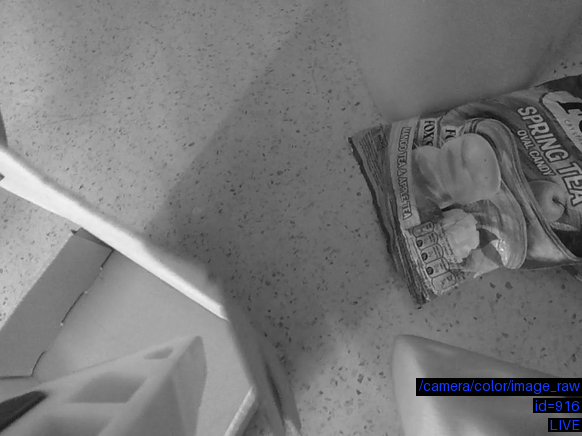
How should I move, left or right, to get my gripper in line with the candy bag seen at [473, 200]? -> Right, I think.
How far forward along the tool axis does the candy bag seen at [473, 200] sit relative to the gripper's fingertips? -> 4.4 inches more.
